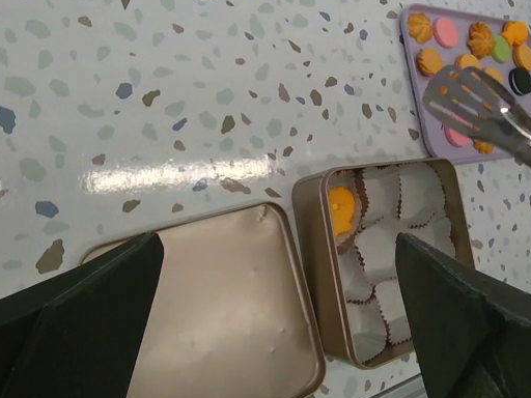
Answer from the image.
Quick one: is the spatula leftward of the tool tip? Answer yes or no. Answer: No
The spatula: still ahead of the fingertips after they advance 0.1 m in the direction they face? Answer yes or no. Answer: Yes
